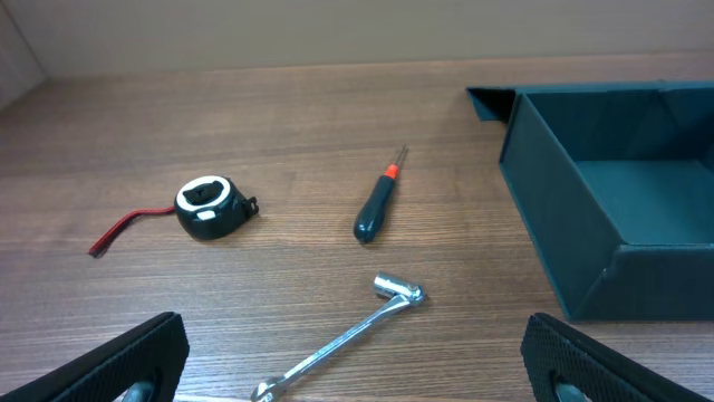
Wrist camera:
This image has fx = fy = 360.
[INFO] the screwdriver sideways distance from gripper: Right: 0.4 inches.
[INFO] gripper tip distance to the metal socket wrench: 6.3 inches.
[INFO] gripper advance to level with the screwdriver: 7.4 inches.
